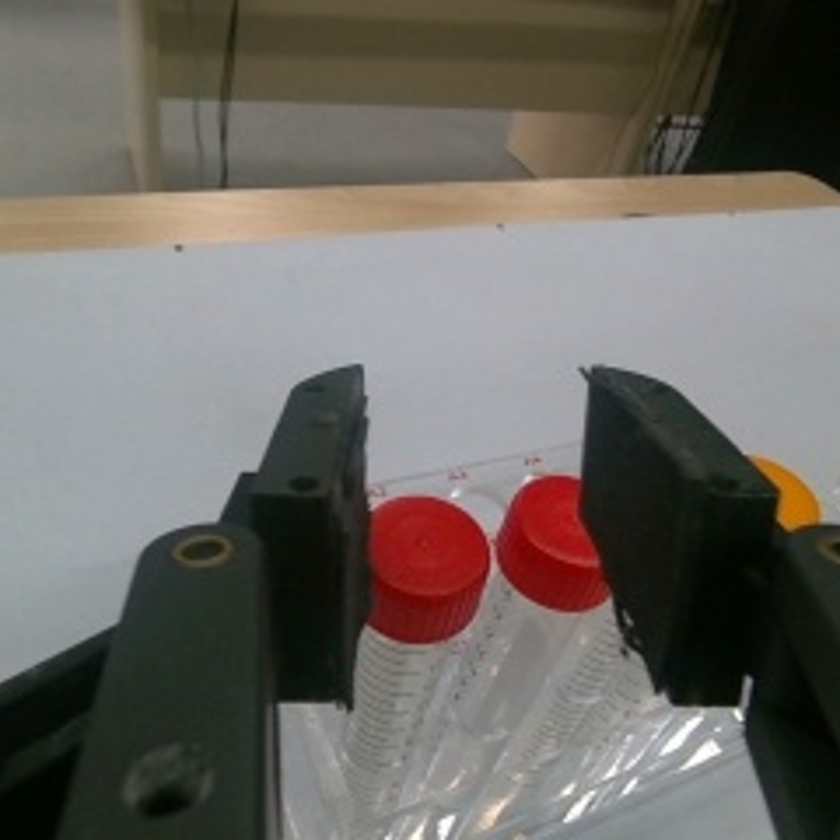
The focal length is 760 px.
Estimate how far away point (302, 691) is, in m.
0.082
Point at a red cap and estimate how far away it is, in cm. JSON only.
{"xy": [428, 540], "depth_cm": 10.9}
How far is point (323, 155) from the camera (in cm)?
211.6
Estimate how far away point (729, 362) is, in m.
0.408
